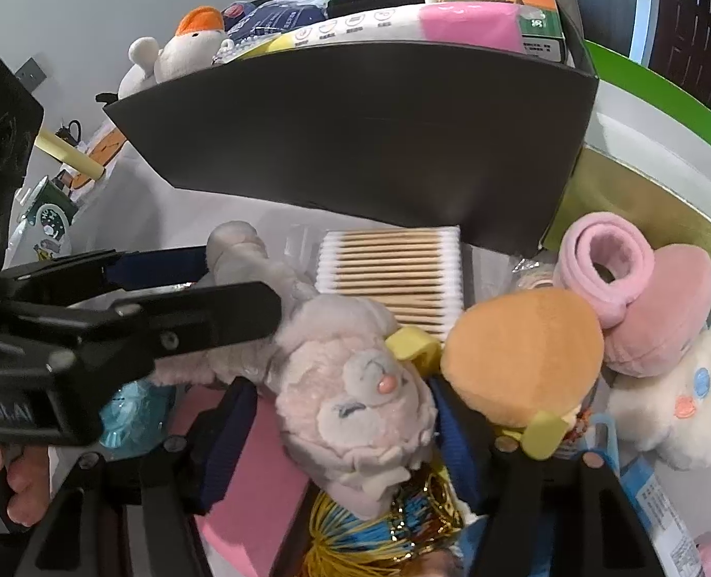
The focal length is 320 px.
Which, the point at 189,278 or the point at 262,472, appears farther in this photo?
the point at 189,278

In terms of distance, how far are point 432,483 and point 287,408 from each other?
5.8 cm

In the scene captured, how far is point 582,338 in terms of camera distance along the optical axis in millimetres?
93

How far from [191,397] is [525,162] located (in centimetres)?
19.9

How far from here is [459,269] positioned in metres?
0.149

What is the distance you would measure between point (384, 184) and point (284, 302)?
0.284ft

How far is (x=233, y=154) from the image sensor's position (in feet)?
0.598

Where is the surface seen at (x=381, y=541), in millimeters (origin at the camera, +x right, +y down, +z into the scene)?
(9, 79, 77)

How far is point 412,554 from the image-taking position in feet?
0.250

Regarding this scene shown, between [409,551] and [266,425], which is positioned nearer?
[409,551]

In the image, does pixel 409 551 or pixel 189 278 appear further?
pixel 189 278

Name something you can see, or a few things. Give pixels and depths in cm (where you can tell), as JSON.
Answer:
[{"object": "green box", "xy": [675, 117]}, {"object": "orange-headed toy", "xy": [521, 355], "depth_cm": 9.7}, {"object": "white-and-pink plush", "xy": [675, 408]}]

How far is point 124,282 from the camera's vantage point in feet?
0.413

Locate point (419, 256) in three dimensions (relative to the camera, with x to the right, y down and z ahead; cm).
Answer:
(3.1, -1.6, 15.6)

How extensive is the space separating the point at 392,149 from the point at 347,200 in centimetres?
5.7

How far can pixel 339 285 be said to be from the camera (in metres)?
0.158

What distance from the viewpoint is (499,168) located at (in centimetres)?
11.7

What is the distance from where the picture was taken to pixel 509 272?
0.523ft
